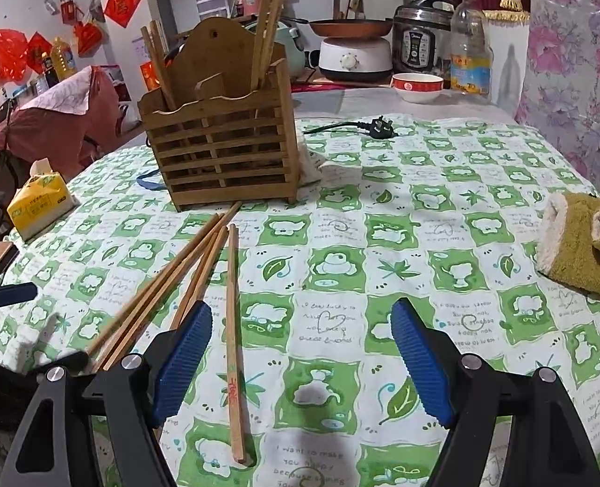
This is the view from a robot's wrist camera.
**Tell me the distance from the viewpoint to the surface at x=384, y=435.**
~117 mm

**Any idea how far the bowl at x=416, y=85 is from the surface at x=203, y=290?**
~579 mm

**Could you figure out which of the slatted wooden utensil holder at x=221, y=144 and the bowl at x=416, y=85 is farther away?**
the bowl

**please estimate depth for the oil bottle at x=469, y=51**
~471 mm

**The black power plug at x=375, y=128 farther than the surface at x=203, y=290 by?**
~174 mm

